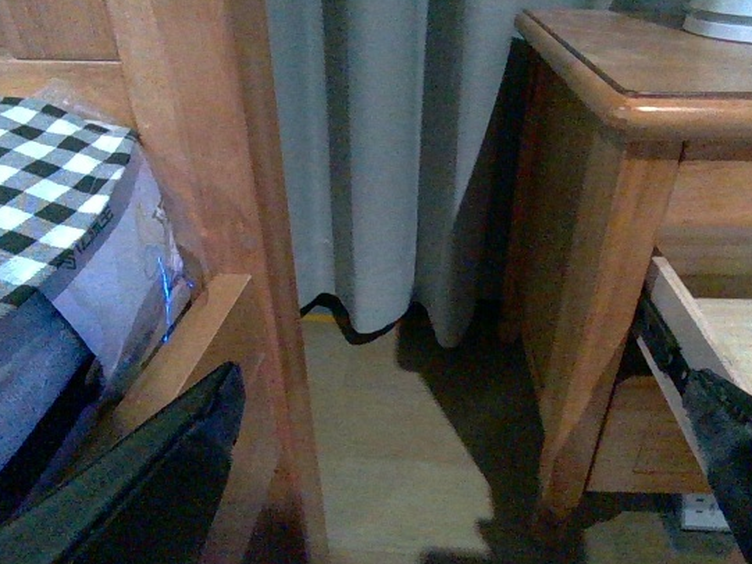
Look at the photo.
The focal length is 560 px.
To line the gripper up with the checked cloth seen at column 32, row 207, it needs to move 6 inches left.
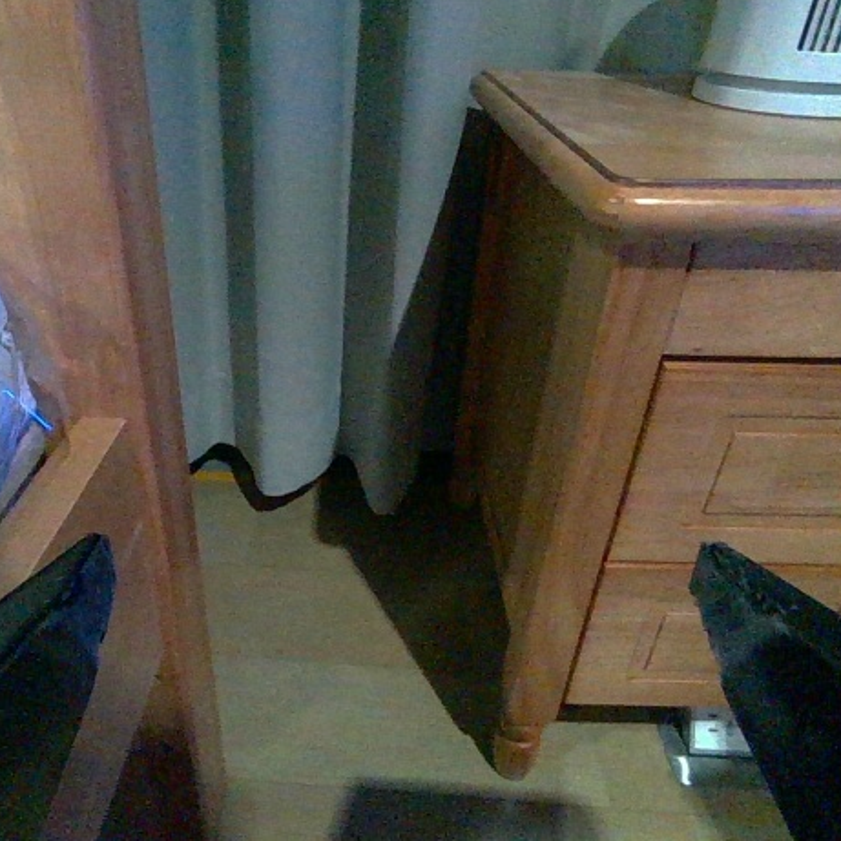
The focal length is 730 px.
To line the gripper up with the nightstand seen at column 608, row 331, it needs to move 5 inches right.
